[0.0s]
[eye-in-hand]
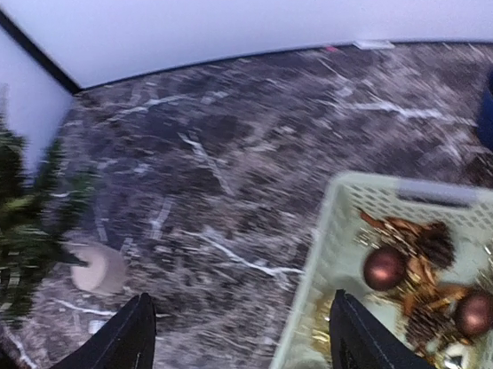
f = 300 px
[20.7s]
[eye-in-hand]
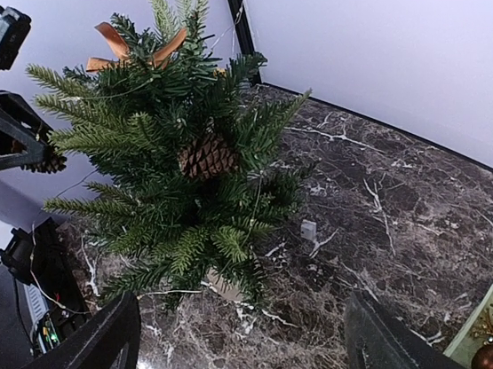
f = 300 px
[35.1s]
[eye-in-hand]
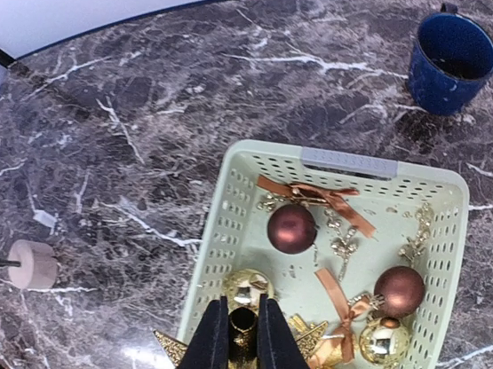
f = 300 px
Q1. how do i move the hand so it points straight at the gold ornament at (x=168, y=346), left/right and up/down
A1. 2.6 centimetres to the left, 1.3 centimetres down

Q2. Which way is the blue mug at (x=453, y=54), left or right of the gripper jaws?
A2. right

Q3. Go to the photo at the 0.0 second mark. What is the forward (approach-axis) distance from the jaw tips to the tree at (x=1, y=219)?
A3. about 11.3 centimetres

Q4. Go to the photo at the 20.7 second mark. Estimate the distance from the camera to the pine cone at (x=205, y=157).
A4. about 22.0 centimetres

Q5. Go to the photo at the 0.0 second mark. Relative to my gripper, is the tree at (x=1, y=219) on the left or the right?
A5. left

